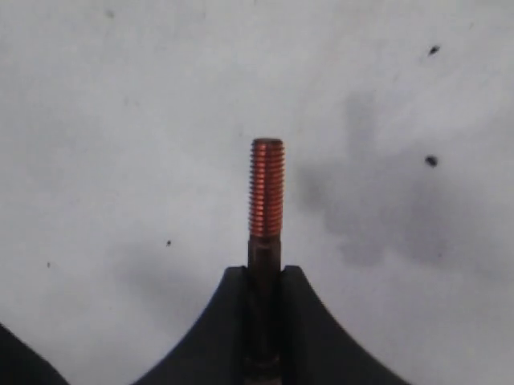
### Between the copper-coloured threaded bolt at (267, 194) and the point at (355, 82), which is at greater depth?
point at (355, 82)

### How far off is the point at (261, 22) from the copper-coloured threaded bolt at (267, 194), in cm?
7.9

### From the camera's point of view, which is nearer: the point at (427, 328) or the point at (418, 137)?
point at (418, 137)

